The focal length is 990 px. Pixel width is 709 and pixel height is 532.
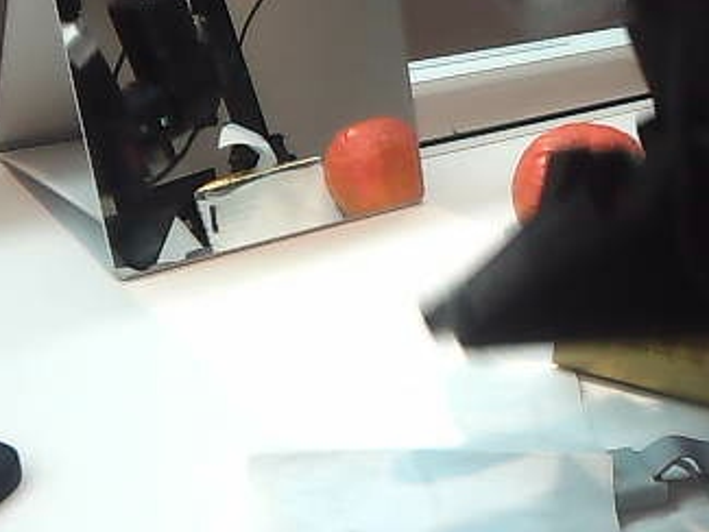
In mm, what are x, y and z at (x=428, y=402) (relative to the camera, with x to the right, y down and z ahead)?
(31, 57, 414)

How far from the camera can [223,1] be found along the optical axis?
1.733ft

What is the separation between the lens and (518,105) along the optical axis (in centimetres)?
78.0

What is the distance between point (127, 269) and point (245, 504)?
0.641ft

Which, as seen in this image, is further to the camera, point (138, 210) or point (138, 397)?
point (138, 210)

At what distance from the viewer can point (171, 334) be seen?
468mm

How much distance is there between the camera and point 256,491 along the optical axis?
1.188 ft

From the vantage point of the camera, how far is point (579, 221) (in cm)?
26.3

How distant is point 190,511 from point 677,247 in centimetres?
19.7

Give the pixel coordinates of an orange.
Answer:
(533, 179)

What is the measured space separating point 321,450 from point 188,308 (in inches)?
5.24

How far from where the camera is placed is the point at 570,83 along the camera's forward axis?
2.748 feet

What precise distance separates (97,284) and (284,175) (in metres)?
0.119

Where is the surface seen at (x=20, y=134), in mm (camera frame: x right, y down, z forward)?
(-212, -84, 648)

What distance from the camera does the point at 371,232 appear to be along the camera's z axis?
56.8 centimetres

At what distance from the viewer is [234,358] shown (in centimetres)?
44.9

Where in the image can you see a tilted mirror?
(208, 18)

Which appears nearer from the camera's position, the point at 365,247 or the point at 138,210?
the point at 138,210

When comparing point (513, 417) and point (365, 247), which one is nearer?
point (513, 417)
